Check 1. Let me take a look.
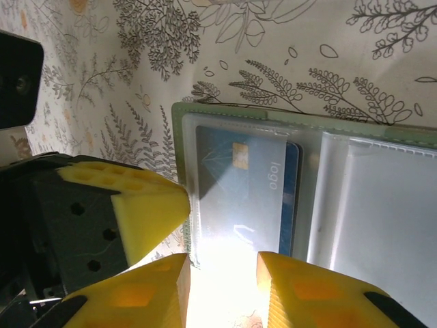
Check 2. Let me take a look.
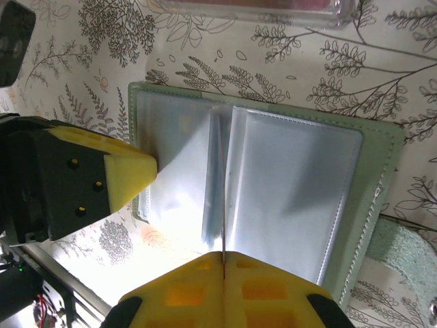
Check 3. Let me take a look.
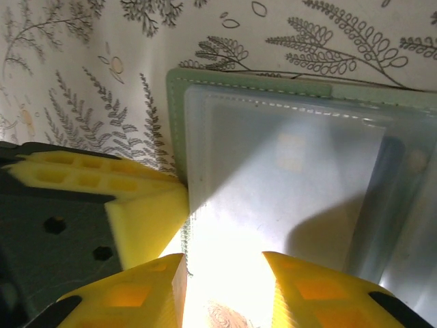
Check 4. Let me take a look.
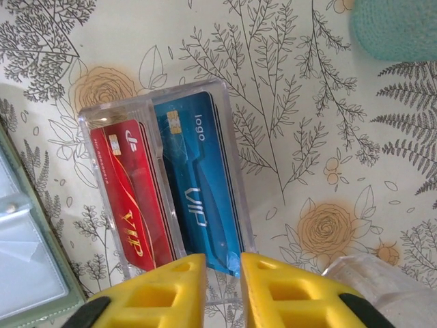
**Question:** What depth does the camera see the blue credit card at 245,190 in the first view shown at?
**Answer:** The blue credit card at 245,190 in the first view shown sits about 0.117 metres away.

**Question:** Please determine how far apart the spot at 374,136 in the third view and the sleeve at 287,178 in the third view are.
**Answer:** approx 0.026 metres

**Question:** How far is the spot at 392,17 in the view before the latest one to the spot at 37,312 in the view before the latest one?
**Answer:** approx 0.132 metres

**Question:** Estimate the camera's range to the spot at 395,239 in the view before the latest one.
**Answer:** Estimated at 0.072 metres.

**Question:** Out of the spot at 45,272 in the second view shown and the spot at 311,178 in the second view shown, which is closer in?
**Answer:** the spot at 311,178 in the second view shown

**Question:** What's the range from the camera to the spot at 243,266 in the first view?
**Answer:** 0.135 metres, roughly.

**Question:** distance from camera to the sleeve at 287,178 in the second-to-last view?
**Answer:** About 0.081 metres.

